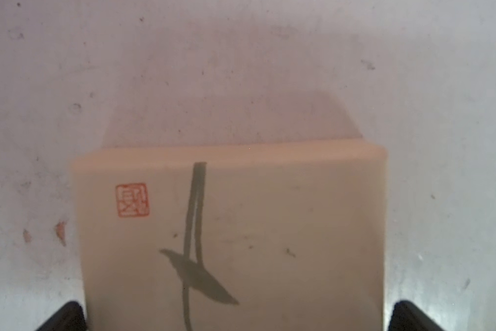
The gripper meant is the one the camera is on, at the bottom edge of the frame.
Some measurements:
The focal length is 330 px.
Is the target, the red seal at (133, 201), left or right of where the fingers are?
left
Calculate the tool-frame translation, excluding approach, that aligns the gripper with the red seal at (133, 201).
2.7cm left and 3.4cm up
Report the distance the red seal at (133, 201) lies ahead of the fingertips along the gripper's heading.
0.8cm
